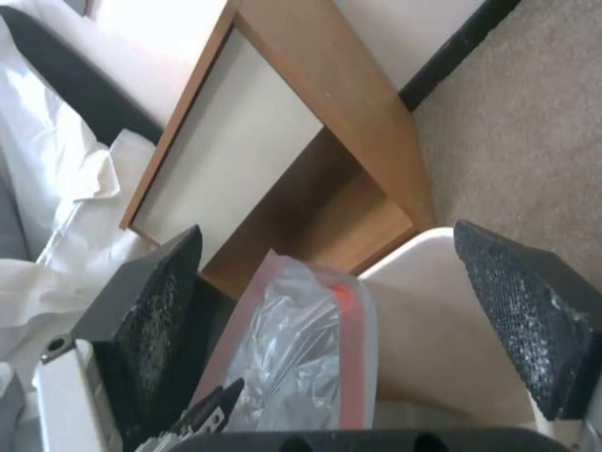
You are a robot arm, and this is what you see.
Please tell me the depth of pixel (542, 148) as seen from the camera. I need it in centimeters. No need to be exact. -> It's about 46 cm away.
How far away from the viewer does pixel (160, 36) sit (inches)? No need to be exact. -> Close to 27 in.
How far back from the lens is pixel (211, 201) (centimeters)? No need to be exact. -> That's 52 cm.
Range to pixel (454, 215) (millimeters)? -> I'd say 540 mm.
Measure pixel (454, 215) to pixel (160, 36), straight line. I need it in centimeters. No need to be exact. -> Estimated: 69 cm.
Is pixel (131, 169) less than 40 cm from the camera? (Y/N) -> N.
